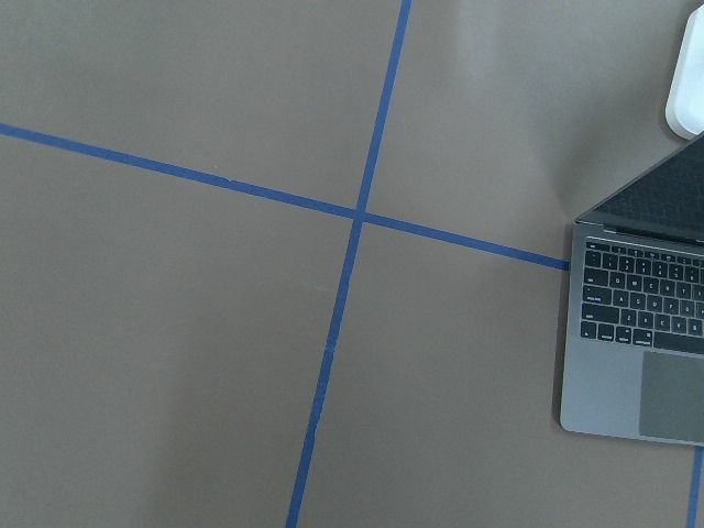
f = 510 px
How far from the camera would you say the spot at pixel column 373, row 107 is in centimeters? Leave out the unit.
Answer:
53.3
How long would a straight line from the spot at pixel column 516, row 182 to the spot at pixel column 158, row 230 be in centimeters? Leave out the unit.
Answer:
36.7
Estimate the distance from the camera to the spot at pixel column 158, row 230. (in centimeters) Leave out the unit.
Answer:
49.0
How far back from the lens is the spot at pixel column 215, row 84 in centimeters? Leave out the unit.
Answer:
51.6
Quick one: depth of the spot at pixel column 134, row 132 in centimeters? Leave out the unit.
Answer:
50.0
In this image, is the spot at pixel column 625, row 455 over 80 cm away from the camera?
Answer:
No
